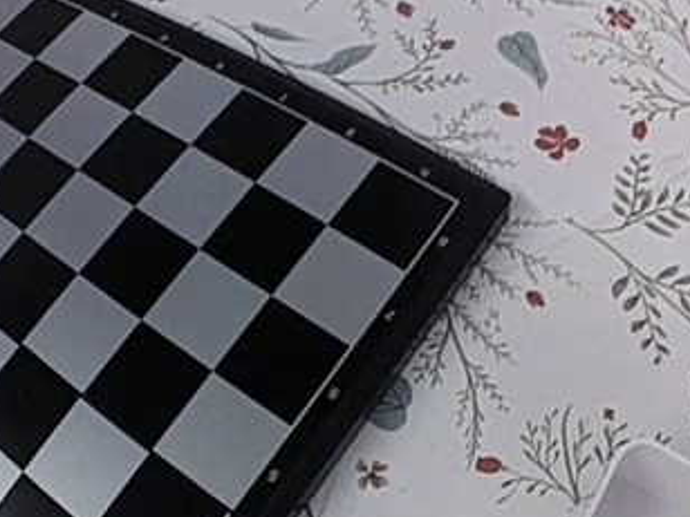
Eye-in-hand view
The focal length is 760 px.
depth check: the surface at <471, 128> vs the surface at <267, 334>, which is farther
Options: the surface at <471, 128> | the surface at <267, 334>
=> the surface at <471, 128>
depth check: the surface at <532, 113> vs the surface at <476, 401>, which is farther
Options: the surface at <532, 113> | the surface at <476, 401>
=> the surface at <532, 113>
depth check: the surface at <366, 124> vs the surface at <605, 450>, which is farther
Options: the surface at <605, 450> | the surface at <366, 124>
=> the surface at <366, 124>
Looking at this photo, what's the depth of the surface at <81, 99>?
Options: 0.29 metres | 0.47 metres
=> 0.29 metres
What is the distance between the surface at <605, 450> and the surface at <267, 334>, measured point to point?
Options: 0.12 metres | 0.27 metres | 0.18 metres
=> 0.12 metres
